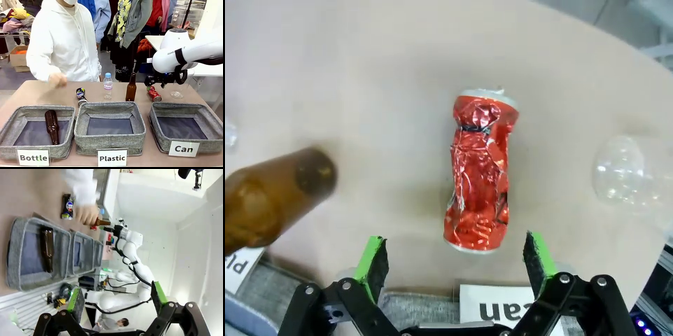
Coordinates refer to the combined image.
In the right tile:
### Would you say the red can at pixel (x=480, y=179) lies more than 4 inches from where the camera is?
yep

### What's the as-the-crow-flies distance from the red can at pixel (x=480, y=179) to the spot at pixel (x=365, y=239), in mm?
138 millimetres

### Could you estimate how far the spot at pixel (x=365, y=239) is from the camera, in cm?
24.5 centimetres

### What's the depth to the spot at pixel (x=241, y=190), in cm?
11.5 centimetres

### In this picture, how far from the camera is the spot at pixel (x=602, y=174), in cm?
23.8 centimetres

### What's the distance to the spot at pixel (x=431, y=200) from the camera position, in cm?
23.8 centimetres

